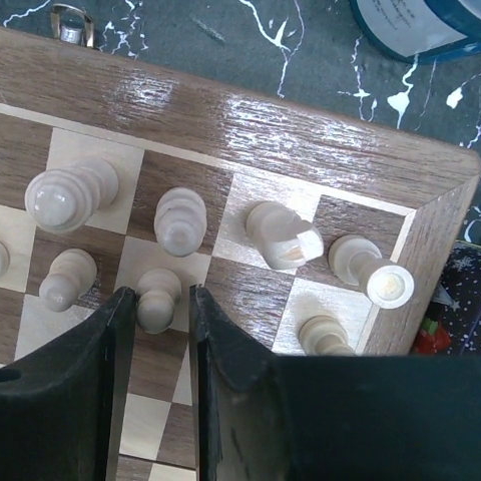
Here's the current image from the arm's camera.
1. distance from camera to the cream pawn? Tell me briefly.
14.4 cm or so.
